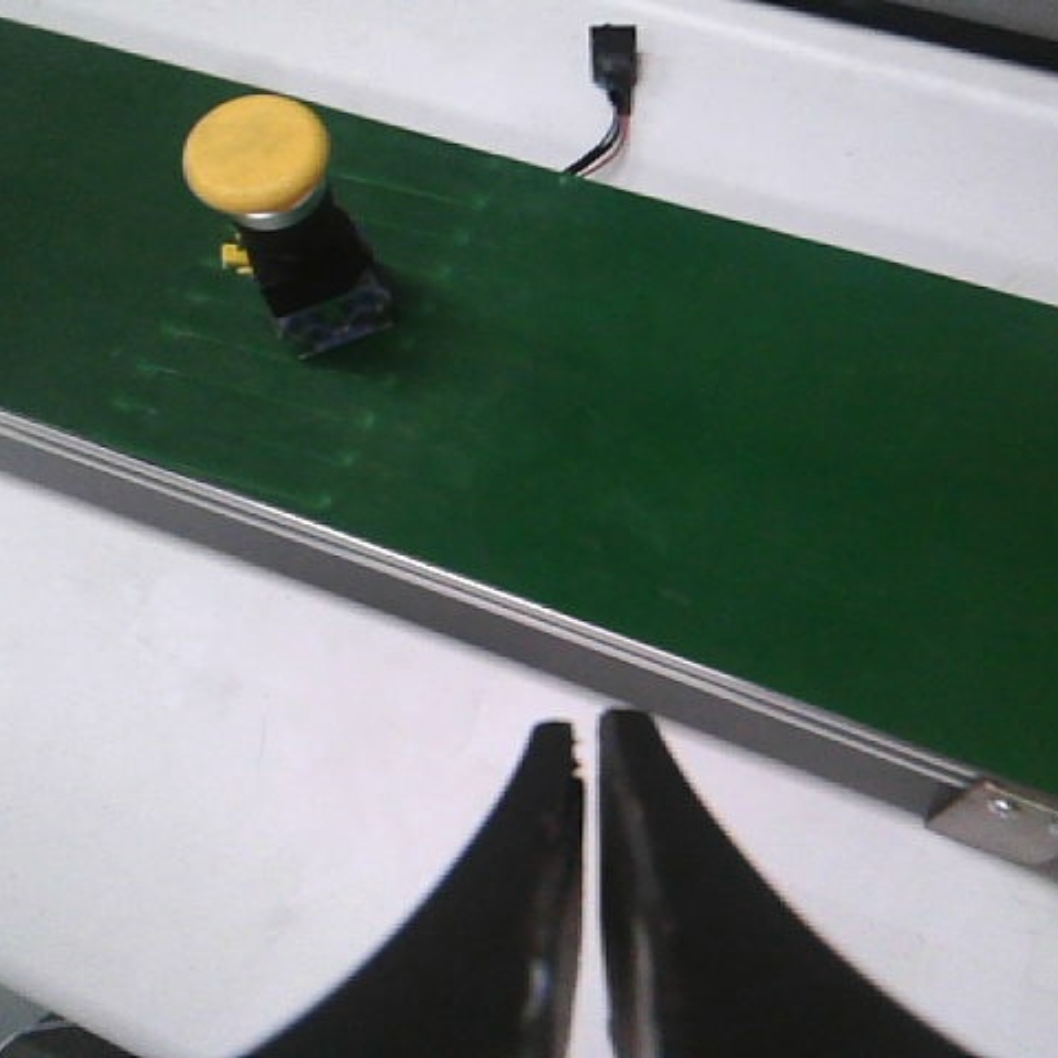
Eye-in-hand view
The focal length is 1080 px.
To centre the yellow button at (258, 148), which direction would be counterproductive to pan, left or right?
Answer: right
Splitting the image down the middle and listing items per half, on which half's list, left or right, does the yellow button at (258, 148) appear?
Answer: left
